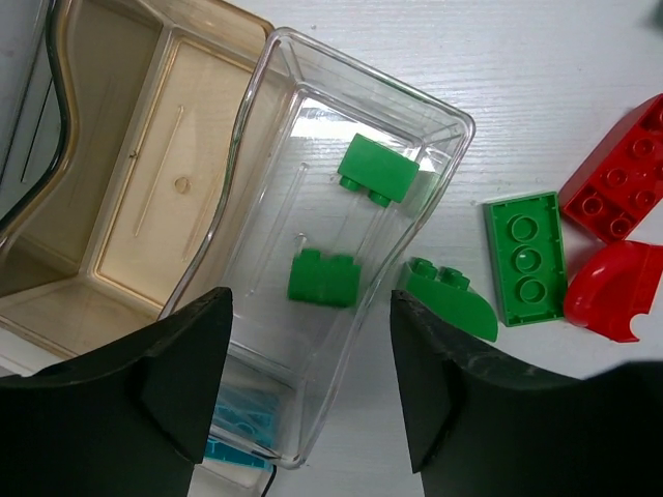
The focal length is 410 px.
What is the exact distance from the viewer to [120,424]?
0.070m

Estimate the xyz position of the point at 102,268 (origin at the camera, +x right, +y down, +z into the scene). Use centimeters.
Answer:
(-13.0, 1.0, 23.7)

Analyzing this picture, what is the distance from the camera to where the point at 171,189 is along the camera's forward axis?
22.5 centimetres

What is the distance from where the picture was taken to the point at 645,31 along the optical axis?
7.42 inches

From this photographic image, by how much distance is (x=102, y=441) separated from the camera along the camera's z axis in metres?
0.064

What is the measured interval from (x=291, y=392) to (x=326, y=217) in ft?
0.338

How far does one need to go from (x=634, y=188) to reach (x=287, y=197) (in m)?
0.164

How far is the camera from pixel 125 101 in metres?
0.206

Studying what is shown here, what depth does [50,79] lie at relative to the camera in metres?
0.223

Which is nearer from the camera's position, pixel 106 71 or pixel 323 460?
pixel 106 71

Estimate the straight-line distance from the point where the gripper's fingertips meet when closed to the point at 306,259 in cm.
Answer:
5.7

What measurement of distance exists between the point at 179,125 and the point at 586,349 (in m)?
0.248

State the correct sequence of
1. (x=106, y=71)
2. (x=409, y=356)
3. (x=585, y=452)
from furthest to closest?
(x=106, y=71) → (x=409, y=356) → (x=585, y=452)

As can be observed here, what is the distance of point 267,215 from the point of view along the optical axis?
221 millimetres

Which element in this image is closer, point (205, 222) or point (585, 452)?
point (585, 452)

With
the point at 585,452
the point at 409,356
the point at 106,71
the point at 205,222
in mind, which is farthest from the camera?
the point at 205,222

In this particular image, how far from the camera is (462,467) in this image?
0.073 m

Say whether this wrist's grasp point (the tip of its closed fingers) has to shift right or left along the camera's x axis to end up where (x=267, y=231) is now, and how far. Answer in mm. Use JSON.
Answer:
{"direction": "left", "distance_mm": 25}

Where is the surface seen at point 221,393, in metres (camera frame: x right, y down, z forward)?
(-0.056, 0.077, 0.220)

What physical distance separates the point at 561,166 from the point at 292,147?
136 mm

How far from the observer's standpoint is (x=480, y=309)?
18.6 cm

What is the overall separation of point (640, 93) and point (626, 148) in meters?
0.036

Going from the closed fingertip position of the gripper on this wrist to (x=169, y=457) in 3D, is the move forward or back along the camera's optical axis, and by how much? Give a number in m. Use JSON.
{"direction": "back", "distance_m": 0.058}

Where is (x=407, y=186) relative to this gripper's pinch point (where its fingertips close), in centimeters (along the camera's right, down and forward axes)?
(4.2, -4.5, 2.8)

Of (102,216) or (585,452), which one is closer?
(585,452)

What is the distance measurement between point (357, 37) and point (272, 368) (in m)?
0.183

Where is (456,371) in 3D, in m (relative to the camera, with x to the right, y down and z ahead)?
(0.025, 0.022, 0.076)
